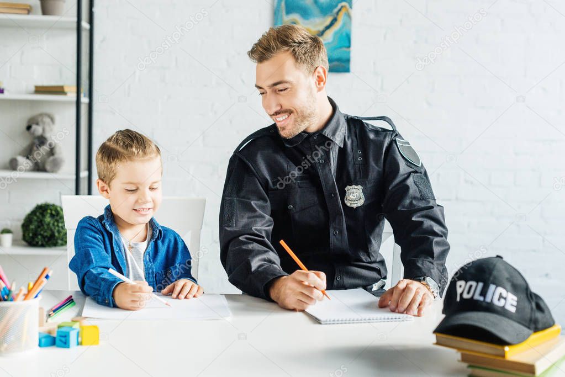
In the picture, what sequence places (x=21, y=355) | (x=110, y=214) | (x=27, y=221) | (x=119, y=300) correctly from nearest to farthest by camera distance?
(x=21, y=355) → (x=119, y=300) → (x=110, y=214) → (x=27, y=221)

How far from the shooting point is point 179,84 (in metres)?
2.67

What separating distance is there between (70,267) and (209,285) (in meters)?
1.49

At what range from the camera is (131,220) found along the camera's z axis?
4.38ft

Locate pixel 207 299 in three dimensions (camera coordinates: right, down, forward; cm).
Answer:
(-16, 23, 123)

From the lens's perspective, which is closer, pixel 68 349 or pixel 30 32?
pixel 68 349

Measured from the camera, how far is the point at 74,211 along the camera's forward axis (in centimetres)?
150

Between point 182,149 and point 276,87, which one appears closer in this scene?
point 276,87

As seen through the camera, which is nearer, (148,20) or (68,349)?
(68,349)

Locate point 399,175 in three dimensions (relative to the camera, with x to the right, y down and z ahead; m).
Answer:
(0.30, -0.03, 1.52)

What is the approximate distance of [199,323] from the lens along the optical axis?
1054 mm

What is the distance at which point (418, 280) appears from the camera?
4.31ft

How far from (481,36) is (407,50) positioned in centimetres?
35

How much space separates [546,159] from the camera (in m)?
2.73

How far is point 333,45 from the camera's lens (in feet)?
8.68

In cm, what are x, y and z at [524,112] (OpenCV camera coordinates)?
(113, -36, 272)

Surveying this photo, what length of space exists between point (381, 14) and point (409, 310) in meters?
1.84

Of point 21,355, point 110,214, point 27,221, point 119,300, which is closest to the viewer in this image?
point 21,355

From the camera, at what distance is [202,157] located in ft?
8.85

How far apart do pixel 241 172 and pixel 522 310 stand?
0.84m

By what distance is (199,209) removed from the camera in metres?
1.61

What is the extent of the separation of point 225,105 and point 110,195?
138 cm

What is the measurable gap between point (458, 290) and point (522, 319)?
96mm
